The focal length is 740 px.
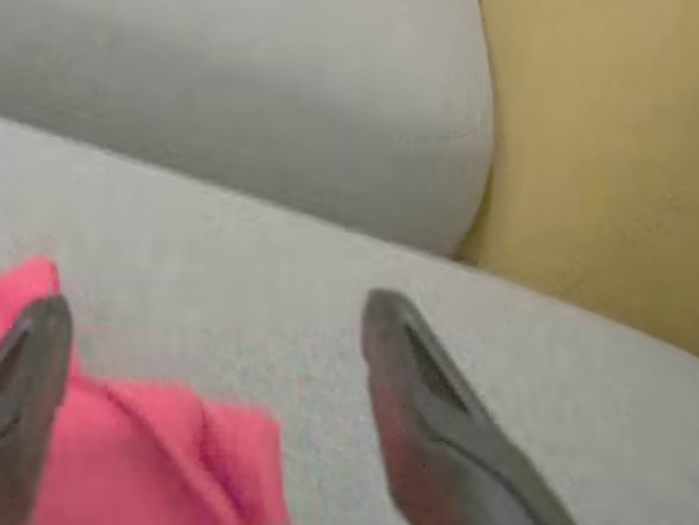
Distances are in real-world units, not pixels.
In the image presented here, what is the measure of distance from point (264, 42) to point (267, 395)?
0.271 metres

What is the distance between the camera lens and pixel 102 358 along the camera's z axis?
0.752ft

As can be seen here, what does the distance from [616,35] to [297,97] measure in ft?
0.709

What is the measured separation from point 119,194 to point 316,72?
20.5 cm

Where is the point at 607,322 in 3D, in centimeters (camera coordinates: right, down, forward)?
(12.4, 3.0, 39.1)

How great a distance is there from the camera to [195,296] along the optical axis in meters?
0.269

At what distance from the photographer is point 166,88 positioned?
1.417ft

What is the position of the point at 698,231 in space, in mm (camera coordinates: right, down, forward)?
(189, -17, 449)

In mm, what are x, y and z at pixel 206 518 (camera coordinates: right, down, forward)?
(-39, 70, 198)

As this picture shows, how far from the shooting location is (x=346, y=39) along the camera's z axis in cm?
48.2

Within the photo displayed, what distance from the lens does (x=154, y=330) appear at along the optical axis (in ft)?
0.814

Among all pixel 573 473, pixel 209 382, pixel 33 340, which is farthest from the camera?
pixel 573 473

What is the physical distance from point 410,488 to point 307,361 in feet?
0.600

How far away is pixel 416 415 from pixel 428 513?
0.011m

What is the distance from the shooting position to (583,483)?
29.5 cm

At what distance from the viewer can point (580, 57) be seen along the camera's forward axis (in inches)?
21.35

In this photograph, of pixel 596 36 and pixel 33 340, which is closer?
pixel 33 340

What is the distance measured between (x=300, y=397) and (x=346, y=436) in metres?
0.020

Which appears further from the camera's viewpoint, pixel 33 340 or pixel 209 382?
pixel 209 382

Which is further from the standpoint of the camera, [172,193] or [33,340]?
[172,193]

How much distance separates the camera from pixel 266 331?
0.273m

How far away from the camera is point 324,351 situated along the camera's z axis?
279 millimetres

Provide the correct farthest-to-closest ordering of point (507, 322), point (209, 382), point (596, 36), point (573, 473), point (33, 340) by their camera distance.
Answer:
point (596, 36) > point (507, 322) > point (573, 473) > point (209, 382) > point (33, 340)
